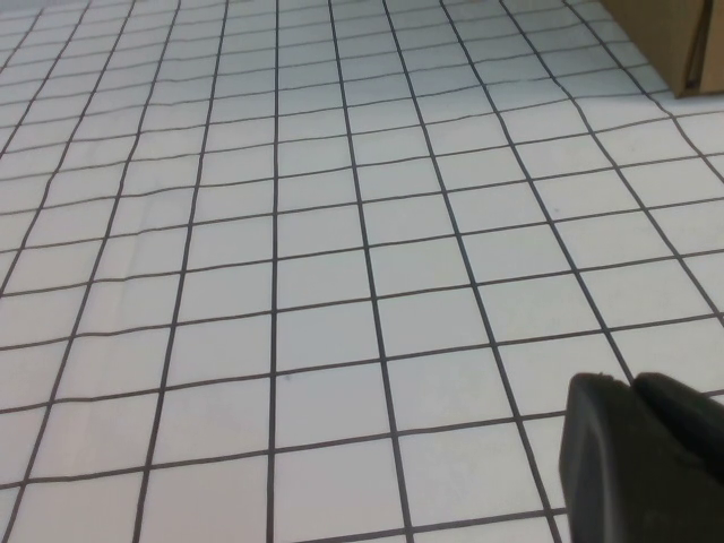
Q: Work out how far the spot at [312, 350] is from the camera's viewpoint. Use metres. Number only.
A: 0.264
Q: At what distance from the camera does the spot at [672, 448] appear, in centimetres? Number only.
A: 8.9
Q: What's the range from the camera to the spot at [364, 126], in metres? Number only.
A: 0.391
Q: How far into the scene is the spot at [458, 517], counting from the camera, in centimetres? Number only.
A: 20.8
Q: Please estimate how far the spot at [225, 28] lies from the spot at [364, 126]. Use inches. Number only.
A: 7.7
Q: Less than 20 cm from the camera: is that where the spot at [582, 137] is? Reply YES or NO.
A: NO
